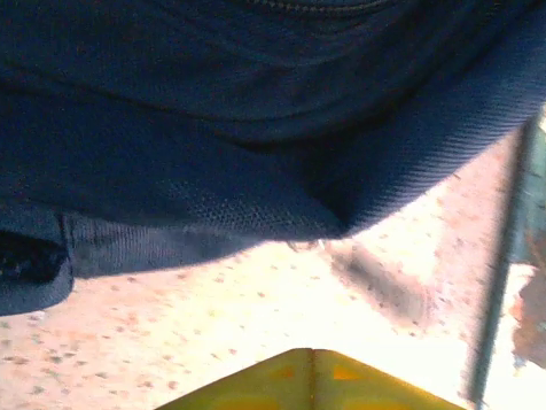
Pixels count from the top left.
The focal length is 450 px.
Q: Pick the farther one: point (x=265, y=377) or point (x=312, y=326).
A: point (x=312, y=326)
Q: Estimate the camera's range to point (x=447, y=342). In inches, please. Number only.
A: 7.0
Q: Depth reading at point (x=266, y=312) (inches)? Number only.
A: 6.6
Q: Find the depth of point (x=28, y=403). In inches, please. Number only.
A: 6.2
Q: Work out how far point (x=295, y=324) is from the camera's viewpoint. In inches, please. Number only.
A: 6.6
Q: How far away from the viewer does point (x=75, y=340) sit (inches)? Number only.
A: 6.2
Q: Point (x=295, y=324) is how far from point (x=266, y=312) (inches)? Number only.
A: 0.5
